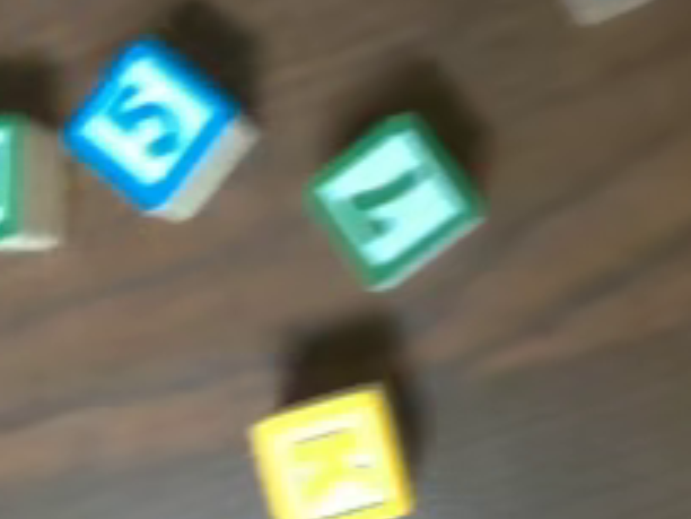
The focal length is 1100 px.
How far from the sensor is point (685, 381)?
27.7cm

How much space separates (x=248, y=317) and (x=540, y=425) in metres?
0.080

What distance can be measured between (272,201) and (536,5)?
83 millimetres

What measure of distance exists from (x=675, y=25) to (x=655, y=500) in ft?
0.391

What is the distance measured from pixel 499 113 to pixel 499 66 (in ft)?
0.039

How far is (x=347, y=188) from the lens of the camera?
256 millimetres

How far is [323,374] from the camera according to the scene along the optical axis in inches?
11.22

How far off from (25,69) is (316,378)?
0.113 metres

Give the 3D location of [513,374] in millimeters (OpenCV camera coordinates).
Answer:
(43, 30, 281)

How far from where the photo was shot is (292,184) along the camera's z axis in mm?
289

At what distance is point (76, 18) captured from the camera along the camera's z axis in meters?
0.296

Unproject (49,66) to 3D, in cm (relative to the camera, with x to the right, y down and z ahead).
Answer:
(-7.9, -5.1, 29.6)

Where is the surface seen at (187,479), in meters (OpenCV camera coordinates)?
(-0.042, 0.059, 0.287)

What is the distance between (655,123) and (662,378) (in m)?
0.064

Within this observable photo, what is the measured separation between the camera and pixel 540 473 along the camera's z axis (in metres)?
0.279

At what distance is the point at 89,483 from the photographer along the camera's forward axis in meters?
0.289

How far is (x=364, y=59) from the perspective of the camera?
11.36 inches

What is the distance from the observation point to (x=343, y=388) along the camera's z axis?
11.19 inches
